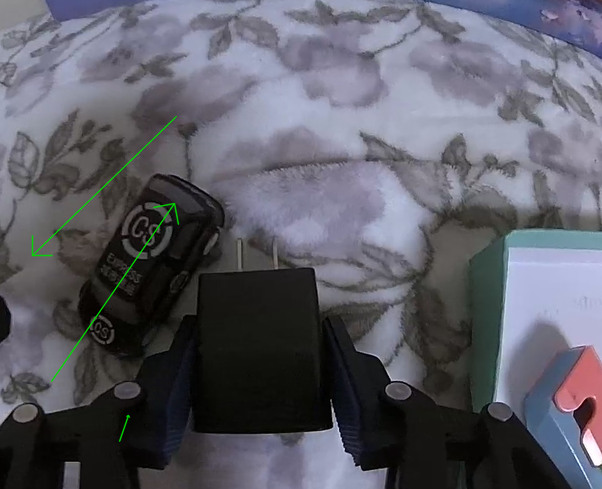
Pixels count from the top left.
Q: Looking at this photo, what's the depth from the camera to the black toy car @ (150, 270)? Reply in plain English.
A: The depth at the black toy car @ (150, 270) is 10.6 centimeters.
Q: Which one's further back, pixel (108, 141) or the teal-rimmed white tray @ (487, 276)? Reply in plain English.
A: Checking pixel (108, 141) against the teal-rimmed white tray @ (487, 276), the farther from the camera turns out to be pixel (108, 141).
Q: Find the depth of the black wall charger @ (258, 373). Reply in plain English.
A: Seen from the camera, the black wall charger @ (258, 373) lies at a depth of 9.7 centimeters.
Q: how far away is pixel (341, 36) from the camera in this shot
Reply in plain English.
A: The distance between the lens and pixel (341, 36) is 17.7 centimeters.
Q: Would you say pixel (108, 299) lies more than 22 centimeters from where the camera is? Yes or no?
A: No.
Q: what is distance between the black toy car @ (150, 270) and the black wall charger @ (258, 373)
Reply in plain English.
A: A string stretched from the black toy car @ (150, 270) to the black wall charger @ (258, 373) would measure 4.8 centimeters.
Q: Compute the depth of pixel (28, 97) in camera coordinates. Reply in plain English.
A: From where the picture was taken, pixel (28, 97) is about 17.5 centimeters away.
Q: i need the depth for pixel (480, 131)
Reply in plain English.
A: The range from the camera to pixel (480, 131) is 15.5 centimeters.
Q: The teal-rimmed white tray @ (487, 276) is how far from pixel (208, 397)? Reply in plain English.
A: As the crow flies, pixel (208, 397) to the teal-rimmed white tray @ (487, 276) is 10.0 centimeters.
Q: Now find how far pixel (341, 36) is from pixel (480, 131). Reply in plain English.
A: Taking depth into account, pixel (480, 131) and pixel (341, 36) are 9.5 centimeters apart.
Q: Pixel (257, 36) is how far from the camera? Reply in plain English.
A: In this image, the depth of pixel (257, 36) is roughly 17.9 centimeters.
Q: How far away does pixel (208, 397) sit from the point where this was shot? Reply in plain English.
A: The depth of pixel (208, 397) is 9.4 centimeters.
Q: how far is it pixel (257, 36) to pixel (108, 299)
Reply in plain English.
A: Pixel (108, 299) lies at a distance from pixel (257, 36) of about 16.5 centimeters.
